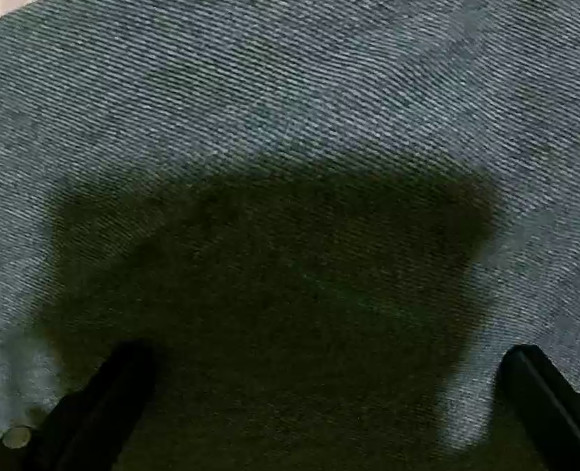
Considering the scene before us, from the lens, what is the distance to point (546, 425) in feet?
0.261

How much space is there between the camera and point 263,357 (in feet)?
0.332

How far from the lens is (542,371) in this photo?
0.086 metres

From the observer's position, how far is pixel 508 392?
9.7 centimetres

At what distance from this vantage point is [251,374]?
0.336 feet

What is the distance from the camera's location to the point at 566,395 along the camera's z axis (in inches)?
3.05

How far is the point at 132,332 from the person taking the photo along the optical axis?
0.104 metres

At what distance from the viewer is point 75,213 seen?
98 millimetres
